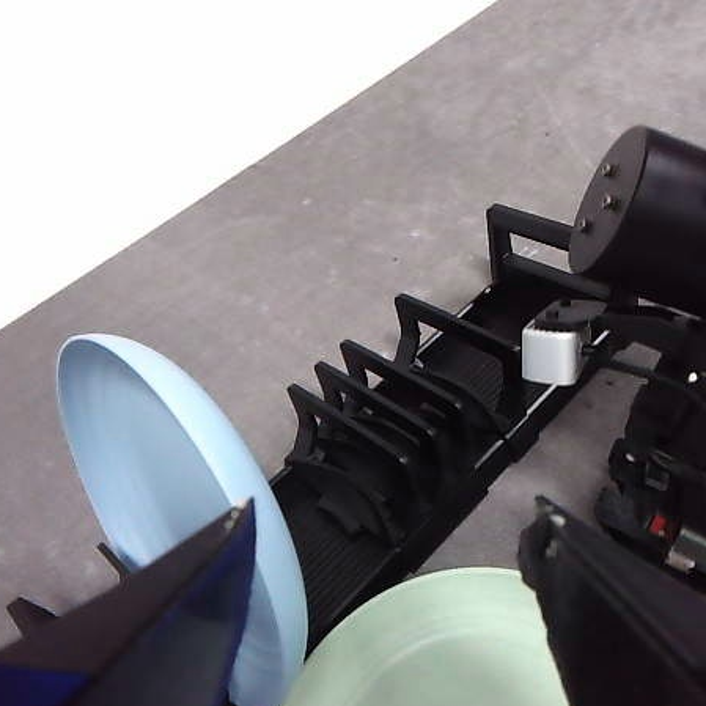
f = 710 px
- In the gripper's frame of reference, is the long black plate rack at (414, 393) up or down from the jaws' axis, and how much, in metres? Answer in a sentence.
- The up/down offset of the long black plate rack at (414, 393) from the tool axis, in the gripper frame, is 0.084 m down.
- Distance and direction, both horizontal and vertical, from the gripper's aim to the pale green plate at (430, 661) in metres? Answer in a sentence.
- Relative to where the gripper currently aims, the pale green plate at (430, 661) lies 0.019 m right and 0.205 m down.
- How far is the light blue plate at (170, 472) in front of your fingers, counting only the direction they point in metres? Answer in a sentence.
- The remaining forward travel before the fingers are even with the light blue plate at (170, 472) is 0.228 m.
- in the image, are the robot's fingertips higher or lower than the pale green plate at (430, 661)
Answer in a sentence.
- In the image, the robot's fingertips appear higher than the pale green plate at (430, 661).
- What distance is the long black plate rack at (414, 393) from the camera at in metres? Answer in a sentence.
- The long black plate rack at (414, 393) lies at roughly 0.422 m from the camera.
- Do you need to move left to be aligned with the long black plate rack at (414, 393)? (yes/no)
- no
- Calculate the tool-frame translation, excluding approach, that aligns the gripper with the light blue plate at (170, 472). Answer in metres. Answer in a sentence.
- To line the gripper up with the light blue plate at (170, 472) in its own frame, it should move 0.120 m left and 0.110 m down.
